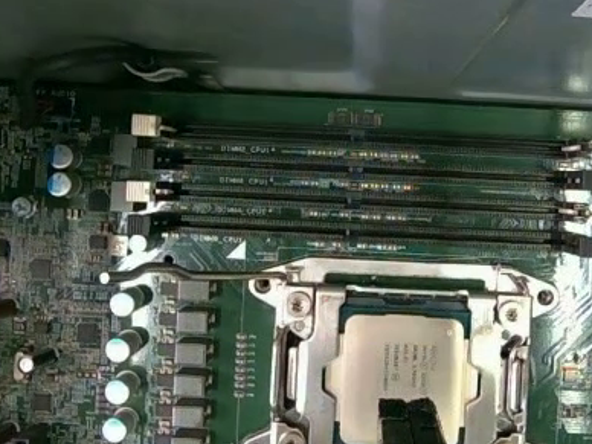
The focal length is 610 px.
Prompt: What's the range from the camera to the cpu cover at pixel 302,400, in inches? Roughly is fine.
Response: Approximately 8 inches

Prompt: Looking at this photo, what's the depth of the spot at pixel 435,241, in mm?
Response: Approximately 197 millimeters

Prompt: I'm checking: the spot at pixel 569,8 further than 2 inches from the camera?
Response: Yes

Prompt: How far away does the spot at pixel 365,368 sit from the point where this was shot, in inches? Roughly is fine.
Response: Approximately 8 inches

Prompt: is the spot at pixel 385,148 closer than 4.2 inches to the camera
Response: No

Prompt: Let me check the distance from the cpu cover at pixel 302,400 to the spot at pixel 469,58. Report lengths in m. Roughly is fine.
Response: Approximately 0.12 meters

